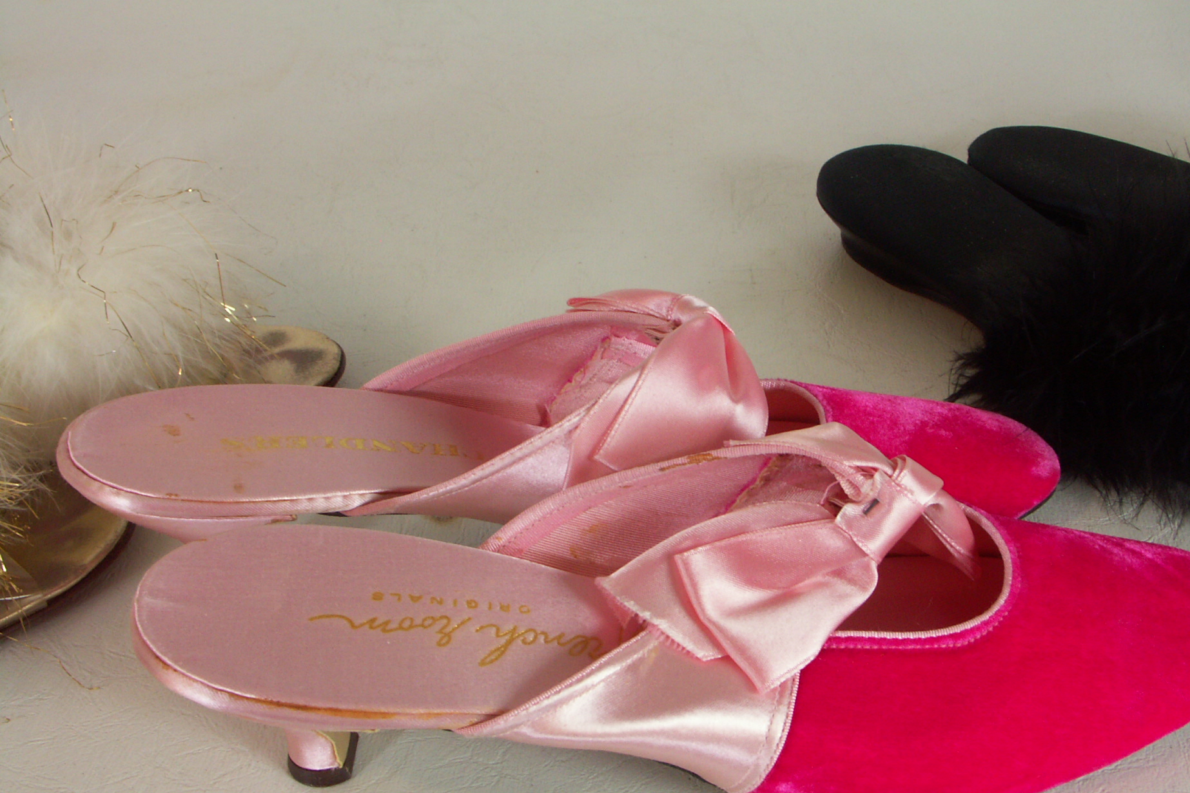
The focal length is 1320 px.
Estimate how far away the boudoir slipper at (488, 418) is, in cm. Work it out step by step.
Opposite edges: (81, 494), (747, 349)
Physical size parallel to the image plane ≈ 17.0 cm
Size in the image = sqrt((747 - 81)^2 + (494 - 349)^2) = 682 px
Depth = focal length * physical size / size in the image = 1320 * 17.0 / 682 = 32.9 cm
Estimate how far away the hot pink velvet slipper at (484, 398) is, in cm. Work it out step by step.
Opposite edges: (100, 505), (750, 360)
Physical size parallel to the image plane ≈ 16.6 cm
Size in the image = sqrt((750 - 100)^2 + (505 - 360)^2) = 666 px
Depth = focal length * physical size / size in the image = 1320 * 16.6 / 666 = 32.9 cm
